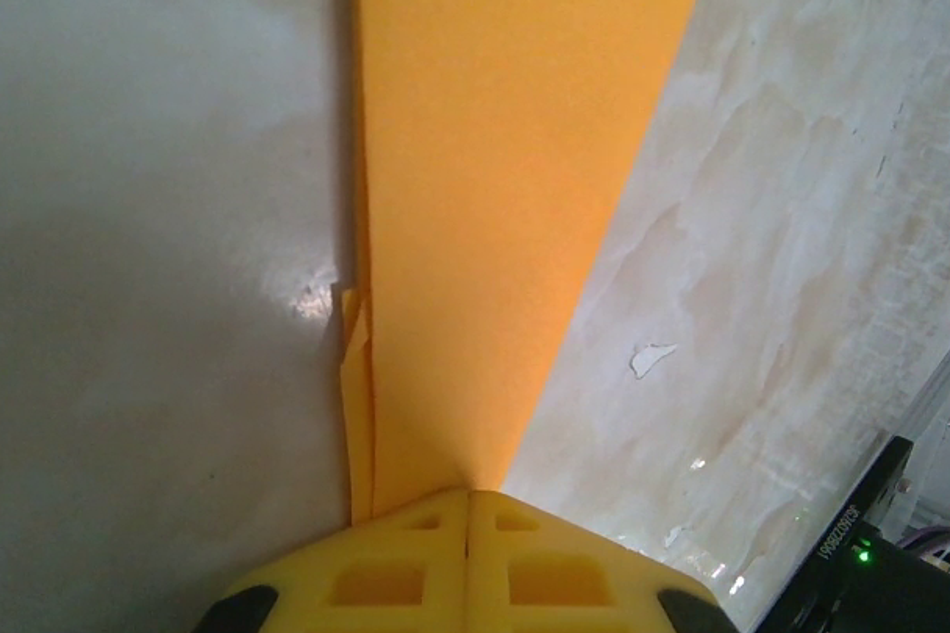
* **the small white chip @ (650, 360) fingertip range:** 5.0cm
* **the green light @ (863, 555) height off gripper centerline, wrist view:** Down: 19.8cm
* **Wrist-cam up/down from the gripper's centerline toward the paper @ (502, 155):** Up
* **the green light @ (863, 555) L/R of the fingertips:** Right
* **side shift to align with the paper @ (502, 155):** Right: 0.4cm
